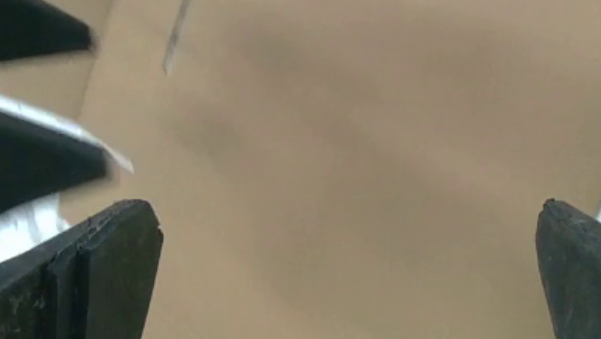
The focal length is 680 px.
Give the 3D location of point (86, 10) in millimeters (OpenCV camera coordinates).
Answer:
(-140, -106, 454)

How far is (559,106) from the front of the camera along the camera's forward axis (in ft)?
0.833

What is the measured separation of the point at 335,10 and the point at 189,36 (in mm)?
103

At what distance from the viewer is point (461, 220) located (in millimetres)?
278

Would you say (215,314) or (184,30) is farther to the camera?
(184,30)

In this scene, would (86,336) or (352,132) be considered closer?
(86,336)

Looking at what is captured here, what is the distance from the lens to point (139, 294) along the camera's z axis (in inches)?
5.61

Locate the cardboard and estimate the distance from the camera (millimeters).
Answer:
(452,47), 285 millimeters

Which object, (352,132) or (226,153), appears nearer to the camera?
(352,132)

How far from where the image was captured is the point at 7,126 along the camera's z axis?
8.27 inches

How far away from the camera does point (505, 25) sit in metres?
0.270

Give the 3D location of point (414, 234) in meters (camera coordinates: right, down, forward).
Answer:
(0.050, 0.028, 0.292)

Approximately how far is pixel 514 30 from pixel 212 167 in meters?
0.179

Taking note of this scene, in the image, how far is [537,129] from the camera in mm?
259

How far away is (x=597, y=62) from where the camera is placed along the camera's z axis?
24.5cm

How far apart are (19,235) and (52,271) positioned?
417 mm

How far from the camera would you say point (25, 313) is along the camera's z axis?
98 mm

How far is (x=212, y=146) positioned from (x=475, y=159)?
0.506 ft
